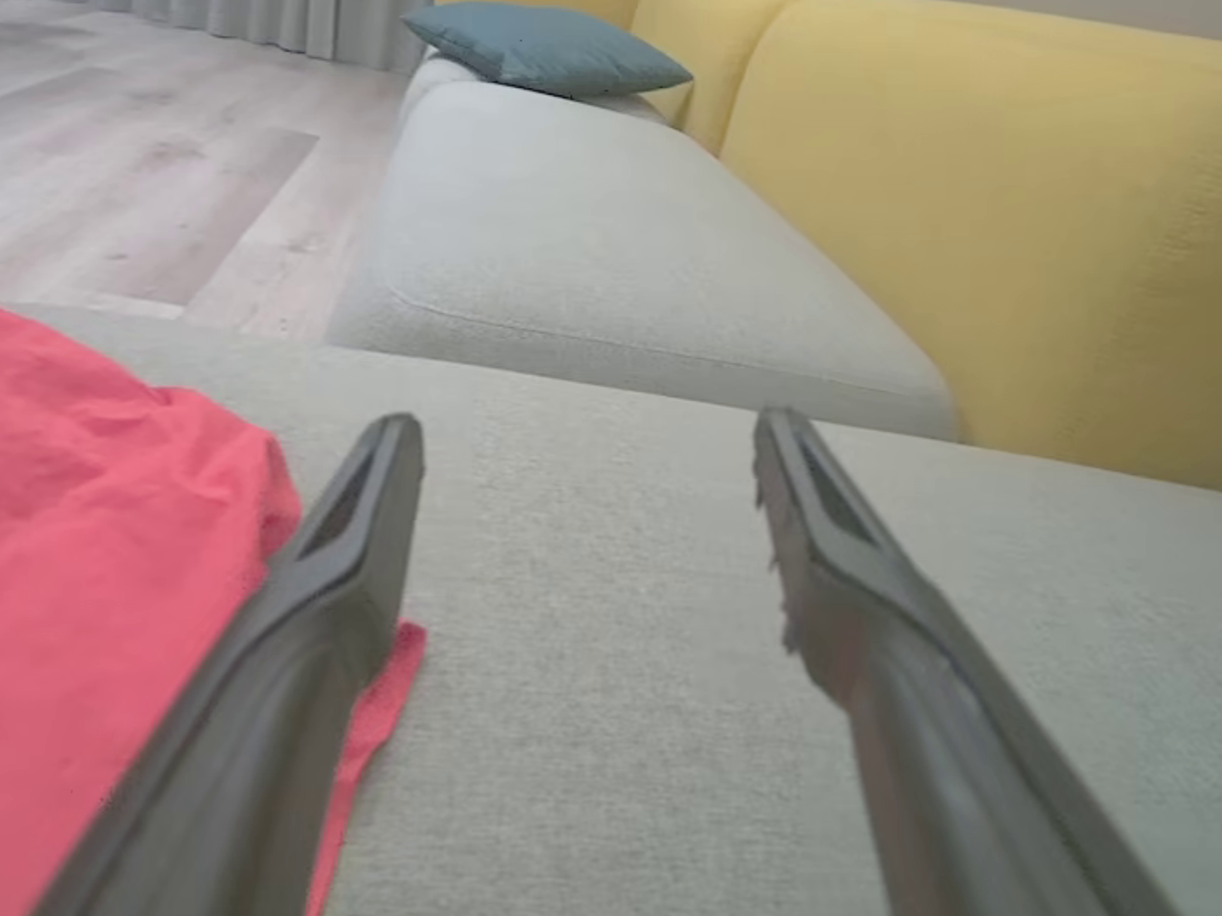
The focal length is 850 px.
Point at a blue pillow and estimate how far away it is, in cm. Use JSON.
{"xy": [533, 47], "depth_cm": 166.3}
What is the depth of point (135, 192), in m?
1.63
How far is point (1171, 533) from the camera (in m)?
0.50
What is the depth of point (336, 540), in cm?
8.3
